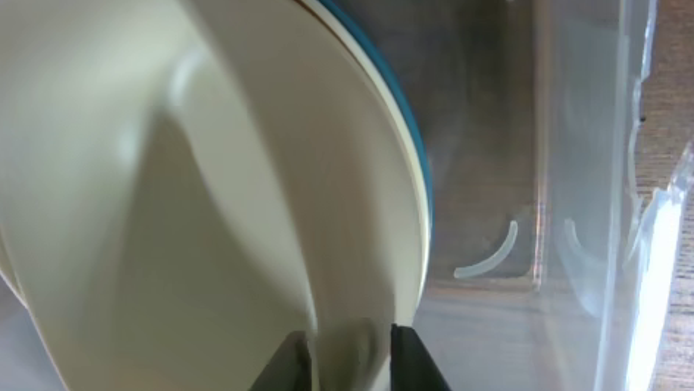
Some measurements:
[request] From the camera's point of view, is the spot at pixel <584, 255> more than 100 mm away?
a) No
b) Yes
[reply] b)
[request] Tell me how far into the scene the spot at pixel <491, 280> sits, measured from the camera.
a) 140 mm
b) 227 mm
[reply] b)
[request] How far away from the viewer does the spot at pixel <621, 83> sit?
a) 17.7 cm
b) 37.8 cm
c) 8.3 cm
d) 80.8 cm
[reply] a)
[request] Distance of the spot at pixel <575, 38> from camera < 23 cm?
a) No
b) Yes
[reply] b)
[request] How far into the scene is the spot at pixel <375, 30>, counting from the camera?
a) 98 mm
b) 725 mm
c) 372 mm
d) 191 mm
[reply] d)
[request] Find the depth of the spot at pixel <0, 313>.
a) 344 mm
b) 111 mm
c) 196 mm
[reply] a)
